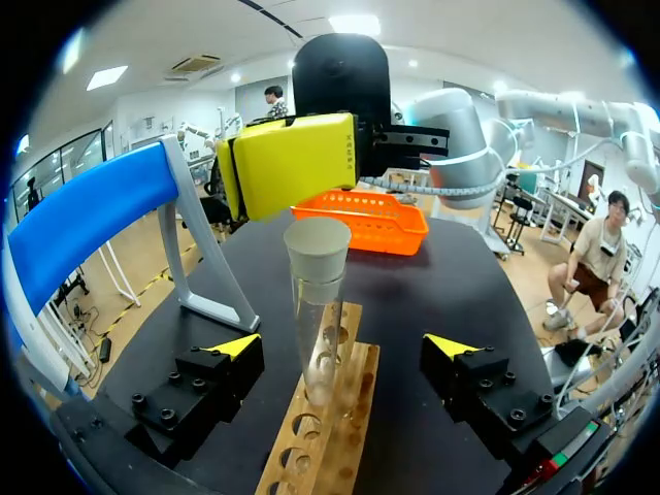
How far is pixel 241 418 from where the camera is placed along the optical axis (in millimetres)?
179

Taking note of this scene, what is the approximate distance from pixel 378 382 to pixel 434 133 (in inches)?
10.16

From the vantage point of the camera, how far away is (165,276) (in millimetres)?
1500

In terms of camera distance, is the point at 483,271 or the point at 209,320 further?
the point at 483,271

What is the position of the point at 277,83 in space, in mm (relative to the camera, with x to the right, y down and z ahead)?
(-1569, -4390, 4026)

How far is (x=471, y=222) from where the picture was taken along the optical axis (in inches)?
90.71

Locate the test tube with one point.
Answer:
(312,340)

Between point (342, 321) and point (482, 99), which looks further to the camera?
point (482, 99)

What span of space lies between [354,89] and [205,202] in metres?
1.54

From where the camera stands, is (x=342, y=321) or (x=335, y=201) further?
(x=335, y=201)

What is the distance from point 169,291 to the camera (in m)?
1.36

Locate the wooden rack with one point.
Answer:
(327, 453)

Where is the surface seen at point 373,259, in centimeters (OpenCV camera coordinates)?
(6.9, 0.3, 45.0)

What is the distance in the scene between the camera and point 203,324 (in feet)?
0.94

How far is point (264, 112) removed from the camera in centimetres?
452.1

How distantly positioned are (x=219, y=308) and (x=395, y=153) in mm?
320

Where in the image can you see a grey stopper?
[317,248]

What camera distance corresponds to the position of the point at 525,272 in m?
1.70

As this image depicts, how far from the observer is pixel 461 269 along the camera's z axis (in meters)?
0.43

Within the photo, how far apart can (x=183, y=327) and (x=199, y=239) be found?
0.17 metres
